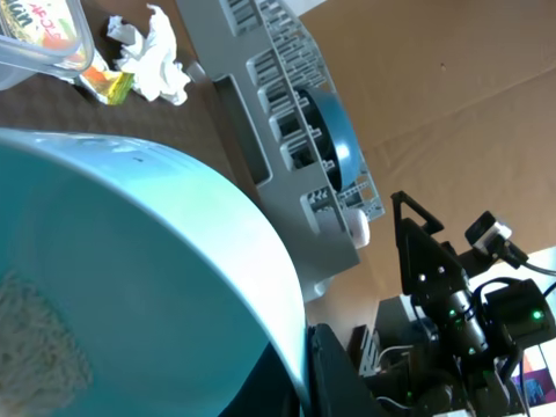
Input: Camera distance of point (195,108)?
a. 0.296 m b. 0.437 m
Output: b
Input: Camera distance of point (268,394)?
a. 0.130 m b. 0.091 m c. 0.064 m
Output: c
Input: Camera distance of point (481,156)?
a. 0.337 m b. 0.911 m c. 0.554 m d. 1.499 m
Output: b
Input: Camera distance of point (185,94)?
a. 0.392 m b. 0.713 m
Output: a
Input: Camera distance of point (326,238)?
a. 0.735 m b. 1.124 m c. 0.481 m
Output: c
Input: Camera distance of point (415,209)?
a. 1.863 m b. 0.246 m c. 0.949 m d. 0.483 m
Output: d
